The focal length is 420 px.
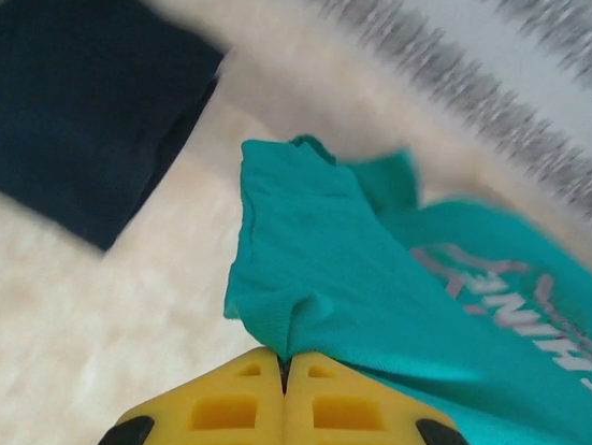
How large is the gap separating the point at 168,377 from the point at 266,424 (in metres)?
0.33

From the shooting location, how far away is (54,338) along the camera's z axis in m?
0.33

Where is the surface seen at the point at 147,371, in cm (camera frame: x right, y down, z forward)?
(-12.6, 12.6, 35.4)

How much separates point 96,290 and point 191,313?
8.4 centimetres

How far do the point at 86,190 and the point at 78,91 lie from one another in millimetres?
84

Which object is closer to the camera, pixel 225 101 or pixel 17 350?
pixel 17 350

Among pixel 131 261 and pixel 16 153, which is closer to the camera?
pixel 16 153

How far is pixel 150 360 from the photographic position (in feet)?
1.17

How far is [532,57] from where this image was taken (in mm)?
469

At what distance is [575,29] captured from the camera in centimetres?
43.0

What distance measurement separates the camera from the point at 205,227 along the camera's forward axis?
16.19 inches

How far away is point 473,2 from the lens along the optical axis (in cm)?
44.4

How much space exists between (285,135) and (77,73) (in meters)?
0.22

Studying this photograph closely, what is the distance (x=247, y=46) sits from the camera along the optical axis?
49.3 cm

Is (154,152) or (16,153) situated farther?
(154,152)

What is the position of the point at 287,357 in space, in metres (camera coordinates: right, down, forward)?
(-0.002, 0.028, 0.088)

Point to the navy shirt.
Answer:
(63,97)

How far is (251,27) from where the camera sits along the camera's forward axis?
0.50m
